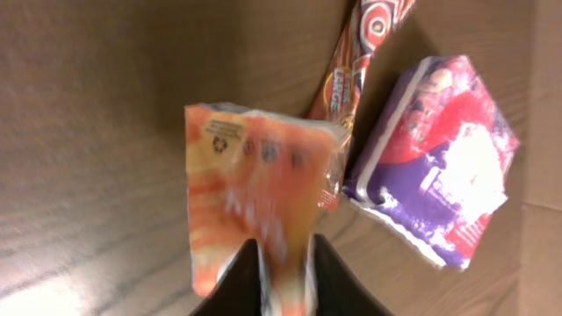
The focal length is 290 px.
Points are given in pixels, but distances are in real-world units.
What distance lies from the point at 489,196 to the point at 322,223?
12.8cm

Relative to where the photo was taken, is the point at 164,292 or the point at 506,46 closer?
the point at 164,292

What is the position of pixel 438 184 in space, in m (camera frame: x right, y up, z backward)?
(0.109, -0.019, -0.192)

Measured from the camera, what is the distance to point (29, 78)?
12.8 cm

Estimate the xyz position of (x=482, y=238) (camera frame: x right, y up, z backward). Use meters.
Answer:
(0.253, -0.101, -0.349)

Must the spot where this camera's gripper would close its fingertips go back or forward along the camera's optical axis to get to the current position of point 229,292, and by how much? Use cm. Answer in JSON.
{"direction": "back", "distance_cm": 3.5}

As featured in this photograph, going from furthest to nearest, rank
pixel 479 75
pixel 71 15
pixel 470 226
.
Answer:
pixel 479 75 > pixel 470 226 > pixel 71 15

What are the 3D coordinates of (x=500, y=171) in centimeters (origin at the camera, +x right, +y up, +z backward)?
(17.4, -1.2, -22.1)

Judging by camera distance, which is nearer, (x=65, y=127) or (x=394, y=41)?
(x=65, y=127)

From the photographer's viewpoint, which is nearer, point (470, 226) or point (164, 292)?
point (164, 292)

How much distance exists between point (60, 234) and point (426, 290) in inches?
13.08

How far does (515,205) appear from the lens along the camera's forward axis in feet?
1.24

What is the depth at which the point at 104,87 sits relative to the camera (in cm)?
14.2

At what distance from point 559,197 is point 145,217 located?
483 millimetres

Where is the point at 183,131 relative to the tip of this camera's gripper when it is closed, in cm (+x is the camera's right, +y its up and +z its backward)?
(-5.5, 5.0, -6.9)

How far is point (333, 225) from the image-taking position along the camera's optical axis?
0.23 m

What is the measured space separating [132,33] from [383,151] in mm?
164

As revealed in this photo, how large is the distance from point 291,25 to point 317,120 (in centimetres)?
6.6

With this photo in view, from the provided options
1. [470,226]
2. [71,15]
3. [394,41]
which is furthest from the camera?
[394,41]

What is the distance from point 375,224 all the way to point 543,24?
1.122 ft

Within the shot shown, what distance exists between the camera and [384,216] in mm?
196

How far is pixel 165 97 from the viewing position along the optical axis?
0.514 ft

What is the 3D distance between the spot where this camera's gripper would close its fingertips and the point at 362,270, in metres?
0.19

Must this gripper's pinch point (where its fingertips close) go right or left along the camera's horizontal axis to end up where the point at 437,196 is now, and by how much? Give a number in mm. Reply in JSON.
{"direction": "right", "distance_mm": 109}

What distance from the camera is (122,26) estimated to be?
143 mm

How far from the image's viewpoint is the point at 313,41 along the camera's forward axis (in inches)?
7.83

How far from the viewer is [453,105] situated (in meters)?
0.19
